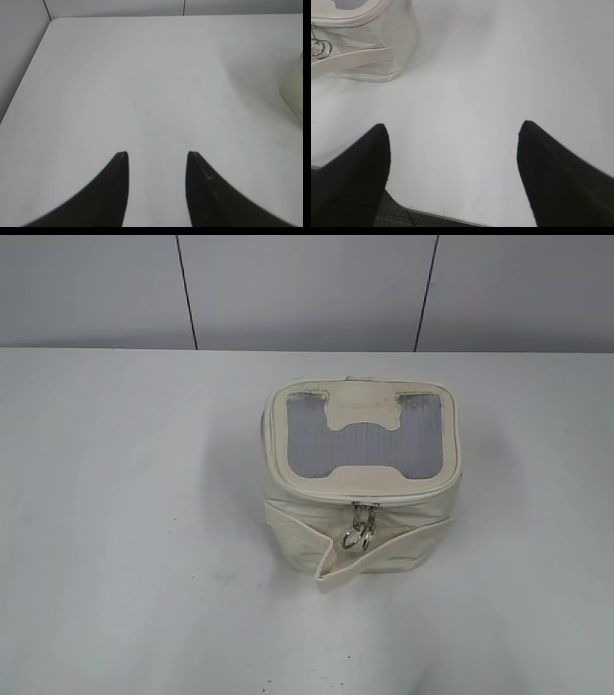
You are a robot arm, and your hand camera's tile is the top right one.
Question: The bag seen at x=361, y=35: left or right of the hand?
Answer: Left, that's it.

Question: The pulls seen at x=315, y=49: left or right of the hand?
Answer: Left, that's it.

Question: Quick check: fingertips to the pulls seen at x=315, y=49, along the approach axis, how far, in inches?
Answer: 10.0 in ahead.

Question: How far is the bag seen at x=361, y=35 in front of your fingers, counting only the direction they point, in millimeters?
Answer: Estimated 235 mm.

